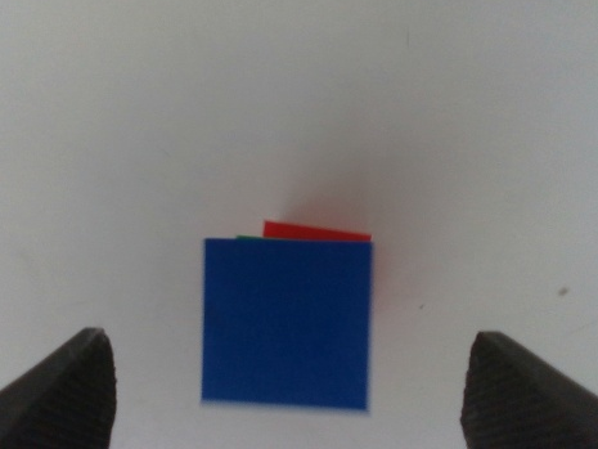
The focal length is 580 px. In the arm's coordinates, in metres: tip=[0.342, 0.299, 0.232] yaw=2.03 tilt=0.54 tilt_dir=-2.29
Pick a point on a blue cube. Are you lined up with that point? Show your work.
Blue cube: at (288, 323)
Where the gripper would land: (325, 345)
Offset right in the picture ≈ -0.011 m
Offset up in the picture ≈ 0.007 m
Picture right, in the arm's axes = (cos(yaw), sin(yaw)) = (cos(2.03), sin(2.03)) = (-0.443, 0.896)
Picture up, in the arm's axes = (-sin(yaw), cos(yaw)) = (-0.896, -0.443)
Move = offset right · picture right + offset up · picture up = -0.011 · (-0.443, 0.896) + 0.007 · (-0.896, -0.443) = (-0.001, -0.013) m
Target = tip + move = (0.342, 0.299) + (-0.001, -0.013) = (0.341, 0.286) m
Length of the move = √((-0.001)² + (-0.013)²) = 0.013 m
Lined up (within 0.02 m)? 0.013 < 0.02, so yes
